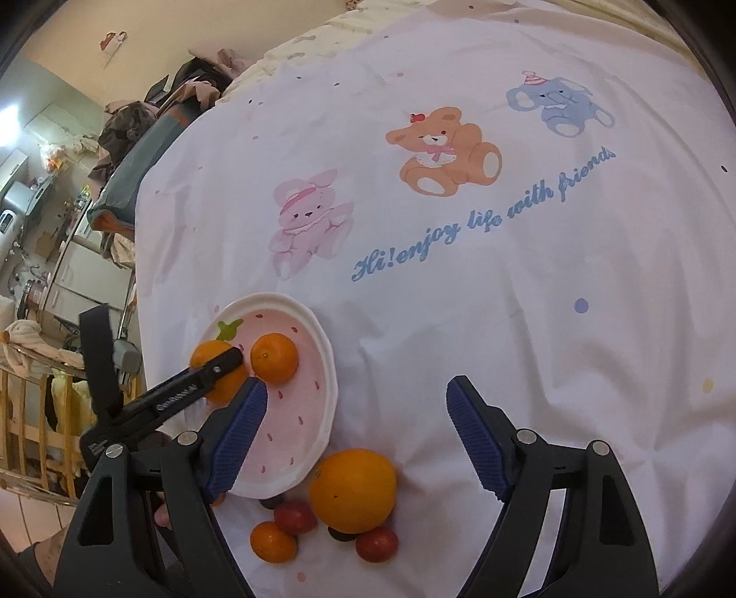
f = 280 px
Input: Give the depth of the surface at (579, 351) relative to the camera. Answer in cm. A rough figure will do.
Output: 14 cm
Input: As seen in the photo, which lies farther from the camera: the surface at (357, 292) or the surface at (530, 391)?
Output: the surface at (357, 292)
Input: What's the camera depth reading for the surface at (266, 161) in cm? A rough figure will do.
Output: 38 cm
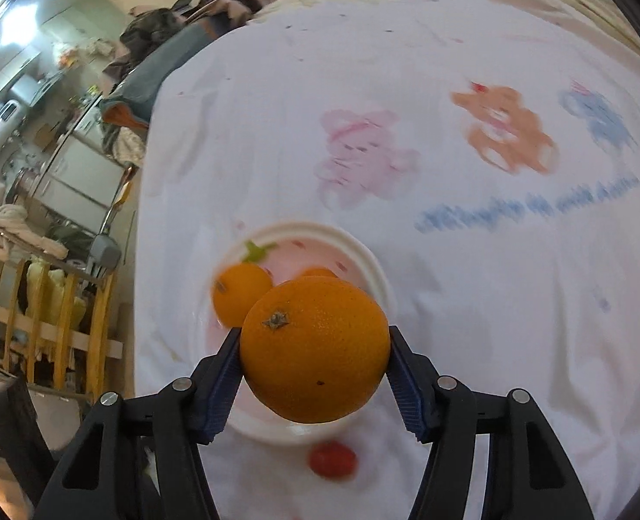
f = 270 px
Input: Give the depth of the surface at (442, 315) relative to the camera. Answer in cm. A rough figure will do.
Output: 18 cm
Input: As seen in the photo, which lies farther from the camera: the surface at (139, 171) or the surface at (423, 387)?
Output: the surface at (139, 171)
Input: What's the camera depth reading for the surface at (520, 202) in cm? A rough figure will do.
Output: 18 cm
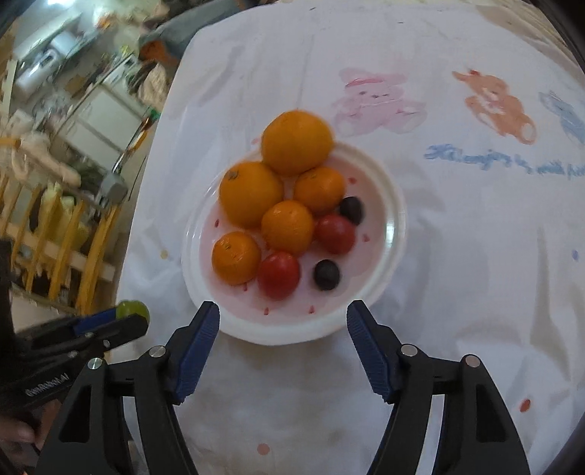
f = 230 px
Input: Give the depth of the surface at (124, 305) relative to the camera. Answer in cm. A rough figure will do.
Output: 14 cm
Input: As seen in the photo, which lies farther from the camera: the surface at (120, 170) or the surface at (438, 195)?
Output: the surface at (120, 170)
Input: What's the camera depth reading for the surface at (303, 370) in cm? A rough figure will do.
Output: 15 cm
